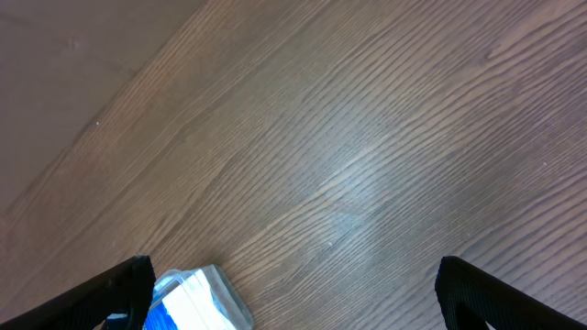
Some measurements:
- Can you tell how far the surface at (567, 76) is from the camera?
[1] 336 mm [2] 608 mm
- 1
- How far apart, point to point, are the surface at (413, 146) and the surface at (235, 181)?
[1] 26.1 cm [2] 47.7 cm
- 1
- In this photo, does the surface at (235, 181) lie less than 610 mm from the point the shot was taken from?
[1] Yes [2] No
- 1
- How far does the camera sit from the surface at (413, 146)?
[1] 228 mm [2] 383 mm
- 2
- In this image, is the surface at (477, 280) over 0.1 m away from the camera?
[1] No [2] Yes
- 1
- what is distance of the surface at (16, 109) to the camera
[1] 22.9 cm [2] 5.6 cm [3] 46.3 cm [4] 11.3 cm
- 3
